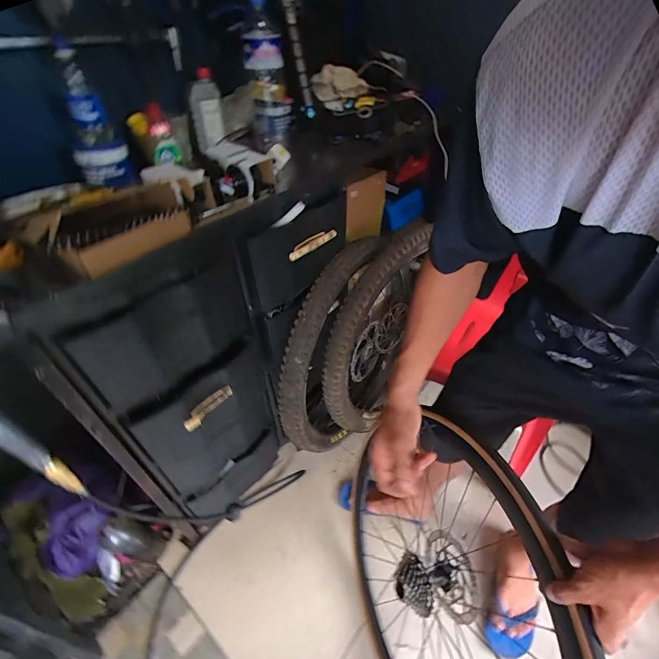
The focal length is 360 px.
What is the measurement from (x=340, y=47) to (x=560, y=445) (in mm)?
1426

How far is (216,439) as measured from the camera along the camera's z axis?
864 mm

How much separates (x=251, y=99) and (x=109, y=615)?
1.390m

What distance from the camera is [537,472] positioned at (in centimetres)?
114.2

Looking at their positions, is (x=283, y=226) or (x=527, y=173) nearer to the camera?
(x=527, y=173)

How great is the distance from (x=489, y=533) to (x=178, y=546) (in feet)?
2.858

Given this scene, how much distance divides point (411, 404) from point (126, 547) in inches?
32.53

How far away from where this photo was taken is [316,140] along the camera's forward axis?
3.327 ft

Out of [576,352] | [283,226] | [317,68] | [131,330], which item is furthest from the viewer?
[317,68]

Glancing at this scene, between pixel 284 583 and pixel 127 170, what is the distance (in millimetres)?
1068

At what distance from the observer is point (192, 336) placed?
695 mm

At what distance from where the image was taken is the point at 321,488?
112.4 centimetres

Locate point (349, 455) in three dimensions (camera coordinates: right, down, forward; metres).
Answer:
(0.066, 0.419, 1.191)

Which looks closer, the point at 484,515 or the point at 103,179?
the point at 103,179

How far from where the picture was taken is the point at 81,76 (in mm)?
677

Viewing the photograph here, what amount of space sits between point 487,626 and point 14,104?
57.33 inches

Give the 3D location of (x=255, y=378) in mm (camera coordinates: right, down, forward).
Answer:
(-178, 119, 864)

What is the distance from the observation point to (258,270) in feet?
2.495

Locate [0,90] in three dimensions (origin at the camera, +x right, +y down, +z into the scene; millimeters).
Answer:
(-562, -408, 612)

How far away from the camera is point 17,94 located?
2.055 ft

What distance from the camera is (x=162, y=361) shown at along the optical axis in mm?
674

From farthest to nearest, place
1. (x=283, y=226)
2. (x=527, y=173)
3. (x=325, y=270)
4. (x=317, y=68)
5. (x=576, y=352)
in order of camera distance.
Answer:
(x=317, y=68) > (x=325, y=270) > (x=283, y=226) > (x=576, y=352) > (x=527, y=173)

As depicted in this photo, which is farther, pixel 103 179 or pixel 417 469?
pixel 103 179
